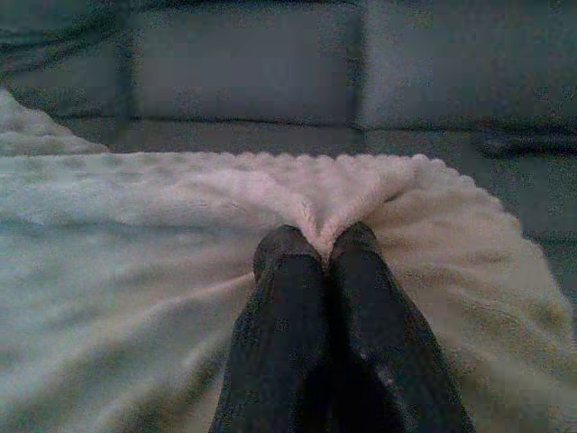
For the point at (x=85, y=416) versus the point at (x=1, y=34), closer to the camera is the point at (x=85, y=416).
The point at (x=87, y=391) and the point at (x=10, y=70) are 106.4 centimeters apart.
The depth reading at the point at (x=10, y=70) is 85.6 centimeters.
